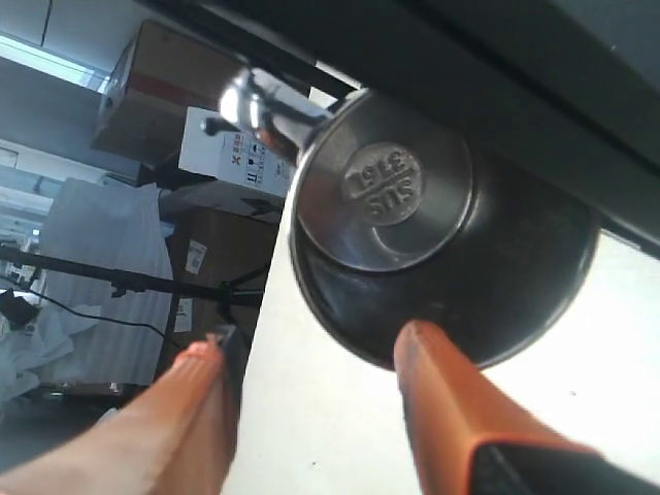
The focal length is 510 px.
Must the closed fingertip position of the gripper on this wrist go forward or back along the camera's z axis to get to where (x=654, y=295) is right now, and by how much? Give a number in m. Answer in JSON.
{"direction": "forward", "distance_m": 0.188}

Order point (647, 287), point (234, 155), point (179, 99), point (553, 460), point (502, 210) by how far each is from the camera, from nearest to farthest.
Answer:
point (553, 460)
point (502, 210)
point (647, 287)
point (234, 155)
point (179, 99)

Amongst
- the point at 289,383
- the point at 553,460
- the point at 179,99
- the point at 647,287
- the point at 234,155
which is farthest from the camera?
the point at 179,99

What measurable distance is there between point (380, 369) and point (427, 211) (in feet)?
1.175

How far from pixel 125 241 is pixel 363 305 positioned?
161.1 centimetres

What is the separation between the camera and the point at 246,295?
6.052 ft

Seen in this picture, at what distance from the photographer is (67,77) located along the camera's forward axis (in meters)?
2.211

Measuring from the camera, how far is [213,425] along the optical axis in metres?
0.092

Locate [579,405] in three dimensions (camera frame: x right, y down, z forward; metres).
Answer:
(0.160, 0.115, 0.328)

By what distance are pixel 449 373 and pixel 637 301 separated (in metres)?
0.280

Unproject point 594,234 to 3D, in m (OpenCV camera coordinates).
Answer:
(0.074, 0.002, 0.143)

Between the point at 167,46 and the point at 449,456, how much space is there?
187.6cm

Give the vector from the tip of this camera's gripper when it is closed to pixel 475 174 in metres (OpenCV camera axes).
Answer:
(0.050, -0.049, 0.052)

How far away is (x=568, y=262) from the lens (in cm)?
14.7

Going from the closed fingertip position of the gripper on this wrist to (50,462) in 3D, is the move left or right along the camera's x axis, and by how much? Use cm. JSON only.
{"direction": "left", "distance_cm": 3.4}

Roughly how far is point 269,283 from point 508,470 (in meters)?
0.702

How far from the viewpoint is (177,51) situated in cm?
176.1

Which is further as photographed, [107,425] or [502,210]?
[502,210]

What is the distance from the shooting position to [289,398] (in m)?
0.624

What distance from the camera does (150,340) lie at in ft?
5.598

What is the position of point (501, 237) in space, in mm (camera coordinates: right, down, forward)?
(57, 4, 167)

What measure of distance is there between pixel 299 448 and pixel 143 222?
125.2 centimetres

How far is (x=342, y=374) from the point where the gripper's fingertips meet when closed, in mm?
444

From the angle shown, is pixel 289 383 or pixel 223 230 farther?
pixel 223 230

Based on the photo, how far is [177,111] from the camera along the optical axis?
1.749 meters

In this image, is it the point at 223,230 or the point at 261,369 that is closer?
the point at 261,369

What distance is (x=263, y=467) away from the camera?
0.632 m
